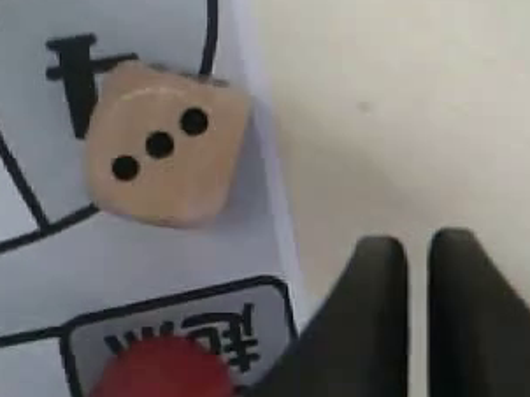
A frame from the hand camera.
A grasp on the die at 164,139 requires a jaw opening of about 1.2 inches.
